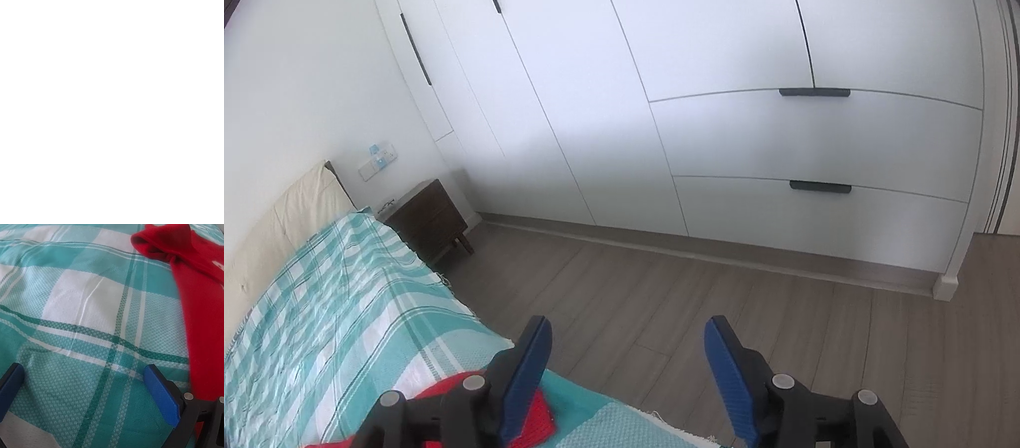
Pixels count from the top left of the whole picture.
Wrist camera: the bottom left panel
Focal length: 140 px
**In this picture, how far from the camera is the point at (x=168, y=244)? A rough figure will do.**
20 cm.

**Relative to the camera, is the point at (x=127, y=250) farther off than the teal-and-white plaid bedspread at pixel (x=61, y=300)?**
Yes

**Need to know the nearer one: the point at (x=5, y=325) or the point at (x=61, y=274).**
The point at (x=5, y=325), by the look of it.

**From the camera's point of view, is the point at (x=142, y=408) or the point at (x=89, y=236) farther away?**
The point at (x=89, y=236) is deeper.

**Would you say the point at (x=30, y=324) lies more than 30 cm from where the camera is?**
No

